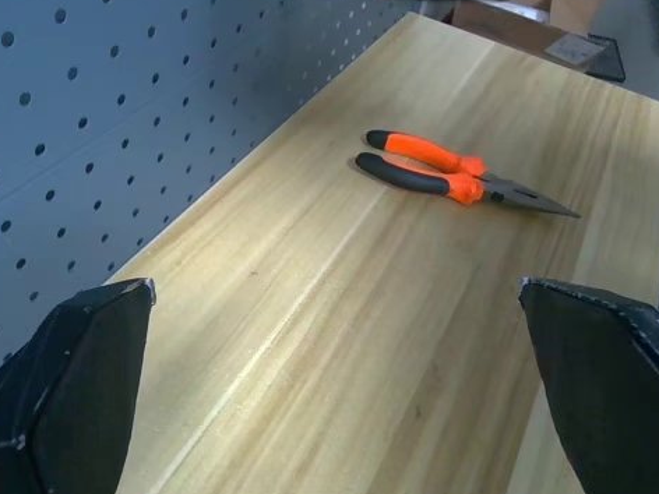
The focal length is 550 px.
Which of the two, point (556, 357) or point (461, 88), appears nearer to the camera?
point (556, 357)

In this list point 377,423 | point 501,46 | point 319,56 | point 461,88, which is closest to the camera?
point 377,423

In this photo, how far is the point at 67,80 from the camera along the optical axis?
0.214m

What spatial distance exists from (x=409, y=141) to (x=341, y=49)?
0.356 ft

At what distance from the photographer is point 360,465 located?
0.259 m

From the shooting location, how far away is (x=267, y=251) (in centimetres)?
33.7

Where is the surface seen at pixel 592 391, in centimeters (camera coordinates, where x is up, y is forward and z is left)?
(-2.2, 8.5, -4.0)

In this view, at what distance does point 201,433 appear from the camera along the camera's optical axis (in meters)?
0.256

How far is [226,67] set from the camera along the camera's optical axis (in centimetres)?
31.7

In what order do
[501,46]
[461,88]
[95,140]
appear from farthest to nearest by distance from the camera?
[501,46] > [461,88] > [95,140]

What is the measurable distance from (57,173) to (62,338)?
18.6 centimetres

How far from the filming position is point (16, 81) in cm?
19.2

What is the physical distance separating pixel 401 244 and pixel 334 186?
2.58 inches

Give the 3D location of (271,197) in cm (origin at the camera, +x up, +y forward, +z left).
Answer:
(3.3, 37.0, 4.0)

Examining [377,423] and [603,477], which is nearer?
[603,477]

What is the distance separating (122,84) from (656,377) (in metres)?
0.237

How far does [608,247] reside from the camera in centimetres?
39.4

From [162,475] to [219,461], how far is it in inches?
1.03

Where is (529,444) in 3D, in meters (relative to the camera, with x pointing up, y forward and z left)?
(-0.100, 0.281, -0.100)

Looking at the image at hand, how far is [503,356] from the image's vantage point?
31.5cm

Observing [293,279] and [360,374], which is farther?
[293,279]

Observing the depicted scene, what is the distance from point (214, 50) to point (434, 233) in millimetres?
182

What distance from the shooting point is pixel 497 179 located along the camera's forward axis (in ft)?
1.368
